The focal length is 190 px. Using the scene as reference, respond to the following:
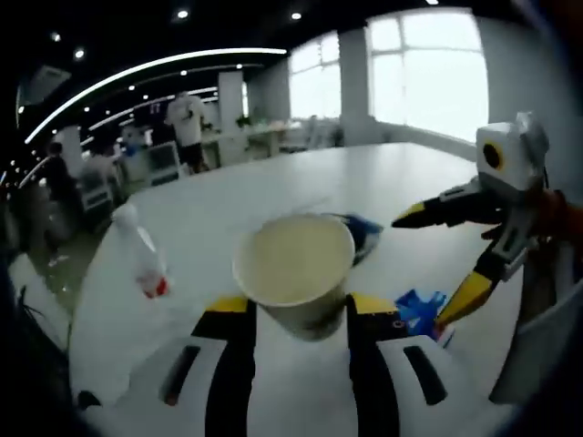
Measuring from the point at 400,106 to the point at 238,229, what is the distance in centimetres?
267.7

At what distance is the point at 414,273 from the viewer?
0.28 metres

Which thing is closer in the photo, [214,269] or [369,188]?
[214,269]

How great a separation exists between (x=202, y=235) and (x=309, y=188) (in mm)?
364

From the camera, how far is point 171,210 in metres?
0.53

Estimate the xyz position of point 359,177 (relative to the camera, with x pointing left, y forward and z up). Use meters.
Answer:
(-0.234, 0.714, 0.144)

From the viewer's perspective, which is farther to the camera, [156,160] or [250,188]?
[156,160]

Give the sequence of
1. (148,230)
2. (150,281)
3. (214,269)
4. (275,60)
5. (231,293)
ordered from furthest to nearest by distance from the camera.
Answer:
1. (275,60)
2. (148,230)
3. (214,269)
4. (231,293)
5. (150,281)

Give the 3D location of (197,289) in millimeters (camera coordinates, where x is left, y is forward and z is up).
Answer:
(167, 269, -124)

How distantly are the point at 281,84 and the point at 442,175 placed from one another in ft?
15.22

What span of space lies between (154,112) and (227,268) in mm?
3009

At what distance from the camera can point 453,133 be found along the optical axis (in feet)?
5.14

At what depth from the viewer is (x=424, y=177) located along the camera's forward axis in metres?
0.71

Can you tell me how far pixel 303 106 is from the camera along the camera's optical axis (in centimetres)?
374.2

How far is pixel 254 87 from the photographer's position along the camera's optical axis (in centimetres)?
499.9

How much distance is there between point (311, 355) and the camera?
0.18 meters

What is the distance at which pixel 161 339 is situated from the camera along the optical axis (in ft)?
0.58
